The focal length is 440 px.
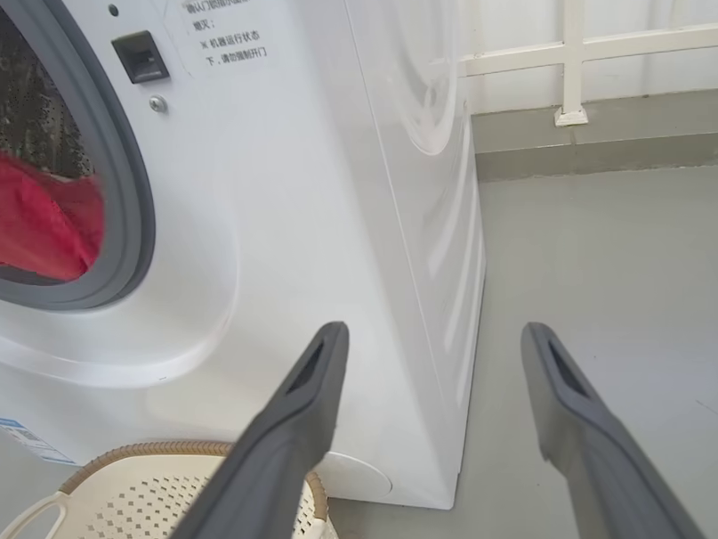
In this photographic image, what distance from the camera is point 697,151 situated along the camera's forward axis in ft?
2.790

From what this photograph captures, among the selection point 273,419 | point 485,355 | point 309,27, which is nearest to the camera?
point 273,419

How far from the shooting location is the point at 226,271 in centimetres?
29.7

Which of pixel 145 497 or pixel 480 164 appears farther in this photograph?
pixel 480 164

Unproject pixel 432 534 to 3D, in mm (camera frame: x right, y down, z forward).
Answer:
(78, 285, 442)

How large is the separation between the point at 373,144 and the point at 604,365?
47.9cm

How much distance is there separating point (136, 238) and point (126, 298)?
0.079 metres

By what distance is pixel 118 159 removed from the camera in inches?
10.93

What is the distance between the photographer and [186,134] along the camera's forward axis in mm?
252

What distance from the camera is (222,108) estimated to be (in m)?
0.217

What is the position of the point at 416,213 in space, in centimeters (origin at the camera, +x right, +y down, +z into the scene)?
(4.4, -4.2, 33.0)

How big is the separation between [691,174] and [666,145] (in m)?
0.081

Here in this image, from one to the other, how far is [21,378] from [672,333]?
78.2 centimetres

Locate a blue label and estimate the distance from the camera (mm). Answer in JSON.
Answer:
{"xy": [26, 438], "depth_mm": 610}

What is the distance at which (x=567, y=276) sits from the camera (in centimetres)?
70.3

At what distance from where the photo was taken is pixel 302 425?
0.078 meters

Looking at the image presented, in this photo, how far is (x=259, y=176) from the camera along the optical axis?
0.235 metres

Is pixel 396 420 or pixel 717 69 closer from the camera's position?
pixel 396 420
